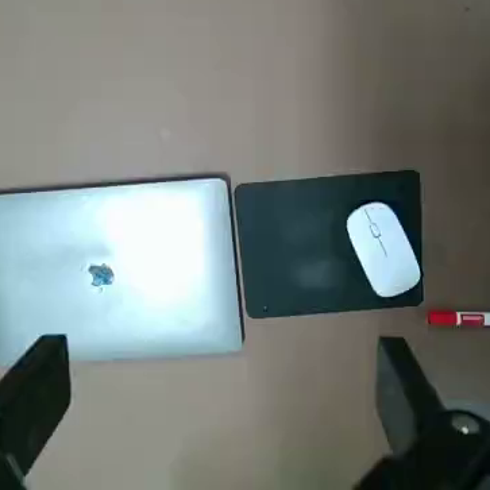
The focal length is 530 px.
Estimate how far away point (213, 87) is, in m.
0.570
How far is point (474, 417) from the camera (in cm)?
9.7
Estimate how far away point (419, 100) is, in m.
0.570
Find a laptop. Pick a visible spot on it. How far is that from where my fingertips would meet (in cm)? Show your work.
Where the fingertips would meet: pixel (227, 343), depth ≈ 15.6 cm
Laptop: pixel (124, 267), depth ≈ 60.2 cm
Forward = object depth - fingertip depth = 60.2 - 15.6 = 44.6 cm
Right of the fingertips ≈ -14.1 cm
Down from the fingertips ≈ 5.8 cm
Straight-line distance = √(forward² + right² + down²) = √(44.6² + (-14.1)² + 5.8²) = 47.1 cm
